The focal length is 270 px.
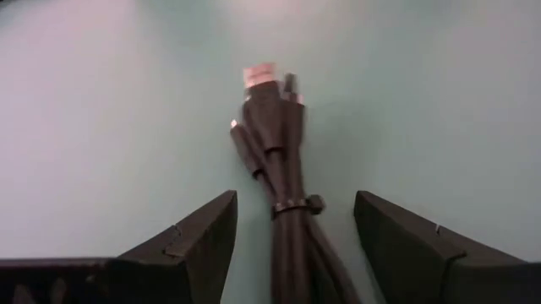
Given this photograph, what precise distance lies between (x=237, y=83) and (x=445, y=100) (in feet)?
0.378

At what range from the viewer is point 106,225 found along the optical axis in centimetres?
12.0

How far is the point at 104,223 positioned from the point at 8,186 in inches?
2.24

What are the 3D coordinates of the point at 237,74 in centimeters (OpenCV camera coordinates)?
(-2.2, -5.0, 17.0)

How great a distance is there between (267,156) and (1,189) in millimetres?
130

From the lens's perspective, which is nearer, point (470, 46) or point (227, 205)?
point (227, 205)

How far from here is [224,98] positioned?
0.159m

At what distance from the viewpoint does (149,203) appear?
0.125m

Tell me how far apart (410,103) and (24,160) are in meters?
0.204

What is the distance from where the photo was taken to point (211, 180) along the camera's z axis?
0.428ft

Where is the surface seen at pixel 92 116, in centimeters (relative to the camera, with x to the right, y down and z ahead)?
(-10.6, -2.2, 15.9)

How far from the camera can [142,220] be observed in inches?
4.76

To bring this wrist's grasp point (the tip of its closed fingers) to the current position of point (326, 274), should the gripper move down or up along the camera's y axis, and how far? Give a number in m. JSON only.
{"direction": "down", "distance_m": 0.023}

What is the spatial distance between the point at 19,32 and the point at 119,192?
21.3cm

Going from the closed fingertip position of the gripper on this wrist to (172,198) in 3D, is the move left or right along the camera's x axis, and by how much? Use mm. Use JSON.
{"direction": "left", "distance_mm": 56}

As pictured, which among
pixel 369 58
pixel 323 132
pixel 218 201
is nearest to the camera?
pixel 218 201

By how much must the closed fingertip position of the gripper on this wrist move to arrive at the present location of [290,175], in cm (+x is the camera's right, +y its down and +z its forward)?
(-0.3, -1.1, 0.1)

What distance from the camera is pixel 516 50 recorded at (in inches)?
6.17

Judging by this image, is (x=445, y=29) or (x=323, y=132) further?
(x=445, y=29)

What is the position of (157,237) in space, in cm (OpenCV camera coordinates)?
(-2.7, 2.0, 6.5)

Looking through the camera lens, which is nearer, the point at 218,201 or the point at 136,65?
the point at 218,201

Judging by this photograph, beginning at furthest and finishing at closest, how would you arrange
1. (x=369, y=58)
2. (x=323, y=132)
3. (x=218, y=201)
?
1. (x=369, y=58)
2. (x=323, y=132)
3. (x=218, y=201)

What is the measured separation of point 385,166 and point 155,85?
0.464 ft

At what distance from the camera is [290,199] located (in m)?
0.105

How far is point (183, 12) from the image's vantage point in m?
0.223

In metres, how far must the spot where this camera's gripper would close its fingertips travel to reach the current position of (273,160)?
0.020

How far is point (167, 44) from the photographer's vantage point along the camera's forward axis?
195 mm
